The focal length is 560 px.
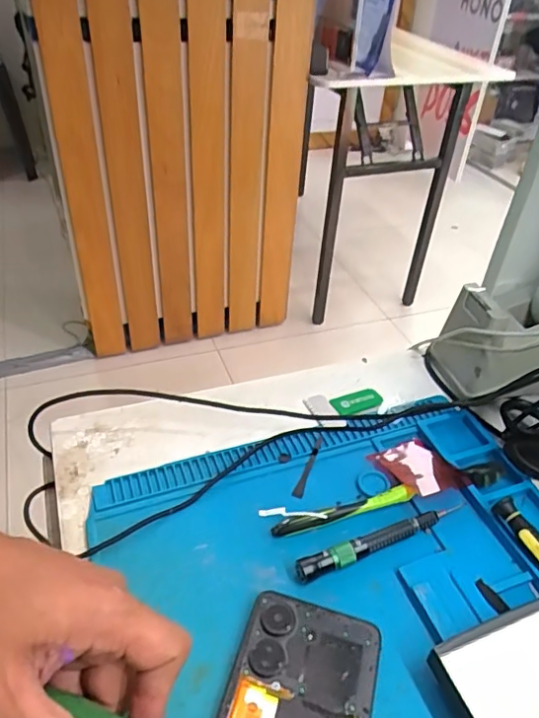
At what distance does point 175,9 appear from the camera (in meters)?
1.067

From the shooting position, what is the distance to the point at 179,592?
34.8 centimetres

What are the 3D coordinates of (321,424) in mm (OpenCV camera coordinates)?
(41, 52, 440)

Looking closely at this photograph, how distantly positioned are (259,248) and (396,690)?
4.770 ft

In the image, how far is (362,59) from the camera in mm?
1329

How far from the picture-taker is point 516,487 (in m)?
0.419

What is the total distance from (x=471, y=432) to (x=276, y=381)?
0.174 m

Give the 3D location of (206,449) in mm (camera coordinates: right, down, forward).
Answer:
(-50, 72, 443)

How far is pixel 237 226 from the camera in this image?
157.4cm

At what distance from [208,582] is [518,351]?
0.304 m

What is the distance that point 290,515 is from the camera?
0.389 metres

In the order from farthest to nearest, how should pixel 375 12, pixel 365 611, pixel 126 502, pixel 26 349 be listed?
1. pixel 26 349
2. pixel 375 12
3. pixel 126 502
4. pixel 365 611

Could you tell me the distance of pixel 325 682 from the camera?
0.308 m

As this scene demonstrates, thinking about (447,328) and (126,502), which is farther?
(447,328)

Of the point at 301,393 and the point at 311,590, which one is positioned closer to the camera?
the point at 311,590

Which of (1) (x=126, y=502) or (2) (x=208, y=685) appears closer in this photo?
(2) (x=208, y=685)

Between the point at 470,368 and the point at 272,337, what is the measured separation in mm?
1331

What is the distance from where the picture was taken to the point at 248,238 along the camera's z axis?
1623 mm

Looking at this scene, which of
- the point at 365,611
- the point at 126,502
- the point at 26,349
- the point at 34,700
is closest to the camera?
the point at 34,700

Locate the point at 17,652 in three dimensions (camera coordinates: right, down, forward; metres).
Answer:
(-0.107, 0.124, 0.236)

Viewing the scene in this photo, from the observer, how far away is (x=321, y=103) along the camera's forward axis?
2484 mm

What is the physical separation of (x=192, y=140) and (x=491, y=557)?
1153 mm

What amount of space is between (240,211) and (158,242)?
0.858ft
